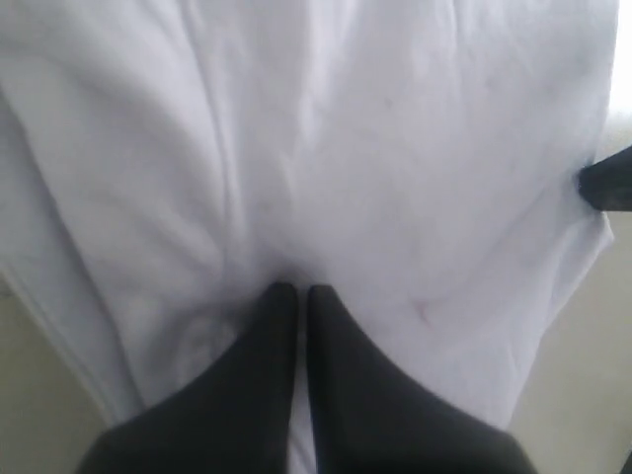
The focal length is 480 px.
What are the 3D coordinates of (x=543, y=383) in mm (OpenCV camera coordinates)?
(118, 86, 252)

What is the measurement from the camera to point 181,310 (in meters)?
0.115

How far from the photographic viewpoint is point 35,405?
0.096m

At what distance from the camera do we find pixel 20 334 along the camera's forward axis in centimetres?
9.4

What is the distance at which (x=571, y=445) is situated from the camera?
0.956ft

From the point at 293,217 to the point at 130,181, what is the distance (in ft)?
0.152

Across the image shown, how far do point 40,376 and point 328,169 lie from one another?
8.7cm

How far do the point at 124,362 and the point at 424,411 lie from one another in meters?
0.071

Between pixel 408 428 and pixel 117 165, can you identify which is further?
pixel 117 165

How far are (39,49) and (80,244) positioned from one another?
0.124 feet

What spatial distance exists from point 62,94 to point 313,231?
0.072 m

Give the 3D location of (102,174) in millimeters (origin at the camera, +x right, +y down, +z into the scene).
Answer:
(-44, -8, 101)

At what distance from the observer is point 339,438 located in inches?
2.17

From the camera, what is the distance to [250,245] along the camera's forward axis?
0.415 ft

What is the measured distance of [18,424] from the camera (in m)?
0.094

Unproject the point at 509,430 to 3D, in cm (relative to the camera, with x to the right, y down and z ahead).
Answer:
(9.2, 10.1, 23.0)

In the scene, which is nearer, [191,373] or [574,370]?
[191,373]

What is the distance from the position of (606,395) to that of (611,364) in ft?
0.068

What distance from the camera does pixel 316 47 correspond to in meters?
0.134

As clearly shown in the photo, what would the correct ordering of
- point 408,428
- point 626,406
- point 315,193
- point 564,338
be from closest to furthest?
point 408,428, point 315,193, point 564,338, point 626,406

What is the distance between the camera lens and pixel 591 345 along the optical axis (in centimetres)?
29.5

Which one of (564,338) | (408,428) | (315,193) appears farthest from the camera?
(564,338)
